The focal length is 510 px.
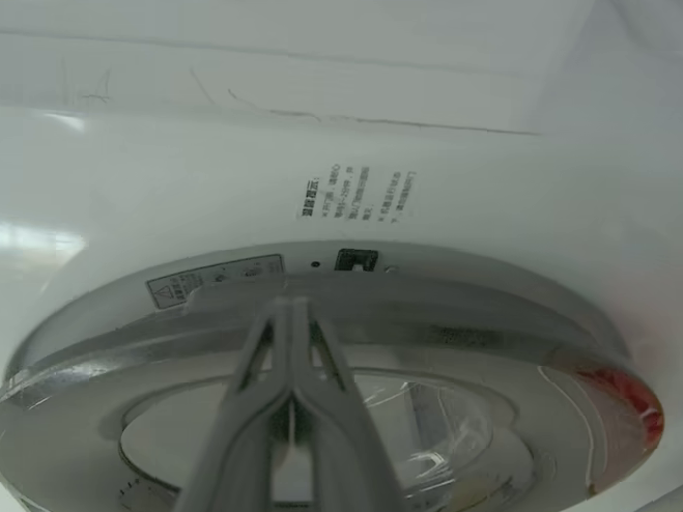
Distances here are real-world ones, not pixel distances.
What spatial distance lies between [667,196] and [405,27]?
0.158 metres

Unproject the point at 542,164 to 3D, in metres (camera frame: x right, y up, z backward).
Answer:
(0.086, 0.040, -0.234)

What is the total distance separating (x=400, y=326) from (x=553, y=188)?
94mm

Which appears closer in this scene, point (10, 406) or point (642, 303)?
point (10, 406)

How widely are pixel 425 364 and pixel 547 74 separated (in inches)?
6.28

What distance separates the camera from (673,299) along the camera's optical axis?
0.319 m

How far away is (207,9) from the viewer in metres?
0.269

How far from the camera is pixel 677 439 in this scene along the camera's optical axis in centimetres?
47.7

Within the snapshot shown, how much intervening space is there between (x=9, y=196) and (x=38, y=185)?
1.6cm

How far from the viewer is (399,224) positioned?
24.7 centimetres

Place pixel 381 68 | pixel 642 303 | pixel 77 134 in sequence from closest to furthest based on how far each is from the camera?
1. pixel 77 134
2. pixel 381 68
3. pixel 642 303

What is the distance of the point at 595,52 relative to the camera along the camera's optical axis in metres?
0.314

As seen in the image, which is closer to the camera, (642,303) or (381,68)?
(381,68)

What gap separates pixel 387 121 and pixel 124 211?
0.121 metres

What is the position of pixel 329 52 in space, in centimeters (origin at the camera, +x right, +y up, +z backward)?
(-0.7, 9.8, -25.1)

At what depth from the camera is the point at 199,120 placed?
0.198 metres

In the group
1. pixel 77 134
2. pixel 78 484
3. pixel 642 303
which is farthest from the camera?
pixel 78 484

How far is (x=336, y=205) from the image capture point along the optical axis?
0.770 ft

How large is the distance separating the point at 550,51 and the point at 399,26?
0.086 meters

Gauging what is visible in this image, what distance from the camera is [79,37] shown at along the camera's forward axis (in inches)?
8.72

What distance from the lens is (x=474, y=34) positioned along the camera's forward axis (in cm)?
30.3

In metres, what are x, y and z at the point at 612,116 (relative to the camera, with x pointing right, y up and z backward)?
(0.122, 0.063, -0.248)

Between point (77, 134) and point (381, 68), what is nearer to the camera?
point (77, 134)
